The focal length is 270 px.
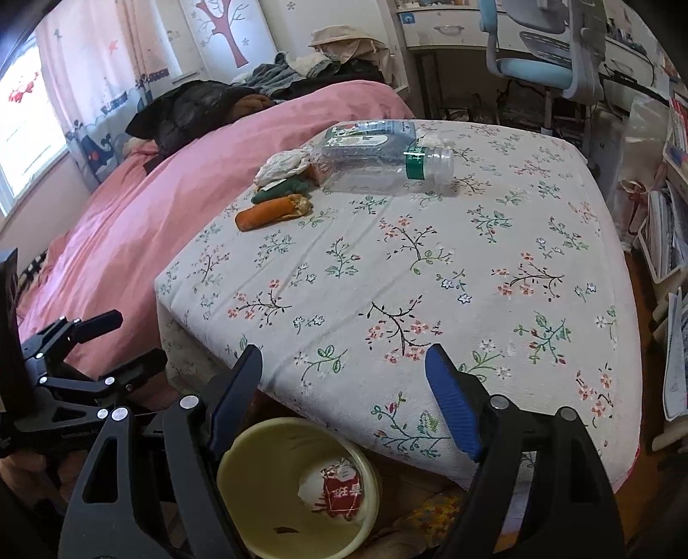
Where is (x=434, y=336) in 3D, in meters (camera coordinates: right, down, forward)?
(0.058, 0.036, 0.157)

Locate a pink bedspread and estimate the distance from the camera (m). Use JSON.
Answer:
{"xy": [172, 181], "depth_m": 0.424}

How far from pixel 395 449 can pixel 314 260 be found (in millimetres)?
166

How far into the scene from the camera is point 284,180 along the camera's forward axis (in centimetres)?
30.8

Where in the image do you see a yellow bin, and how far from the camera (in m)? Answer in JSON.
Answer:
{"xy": [240, 482], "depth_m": 0.287}

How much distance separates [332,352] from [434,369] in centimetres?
7.7

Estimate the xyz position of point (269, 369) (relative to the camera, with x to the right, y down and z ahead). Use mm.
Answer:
(-50, 62, 172)

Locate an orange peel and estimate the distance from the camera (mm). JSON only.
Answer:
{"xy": [271, 210], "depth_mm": 286}

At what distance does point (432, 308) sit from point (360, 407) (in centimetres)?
8.0

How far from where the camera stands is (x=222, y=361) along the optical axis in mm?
210

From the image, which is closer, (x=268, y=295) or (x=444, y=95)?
(x=268, y=295)

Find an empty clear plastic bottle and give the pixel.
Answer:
(378, 165)

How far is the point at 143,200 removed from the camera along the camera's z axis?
0.428 meters

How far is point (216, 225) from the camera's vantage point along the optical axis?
332 millimetres

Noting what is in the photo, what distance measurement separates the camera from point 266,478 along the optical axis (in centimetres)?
34.6

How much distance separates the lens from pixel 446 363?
0.324 ft

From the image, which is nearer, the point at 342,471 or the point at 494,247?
the point at 494,247

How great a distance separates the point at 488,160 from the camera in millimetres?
290

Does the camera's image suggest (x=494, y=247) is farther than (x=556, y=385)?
Yes

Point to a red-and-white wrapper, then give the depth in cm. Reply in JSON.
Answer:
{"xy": [342, 490], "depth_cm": 38.8}

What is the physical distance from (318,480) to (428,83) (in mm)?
1671

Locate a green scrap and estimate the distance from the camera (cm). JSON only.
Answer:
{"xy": [279, 189], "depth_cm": 30.2}

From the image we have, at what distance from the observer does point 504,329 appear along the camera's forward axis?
14.5 centimetres
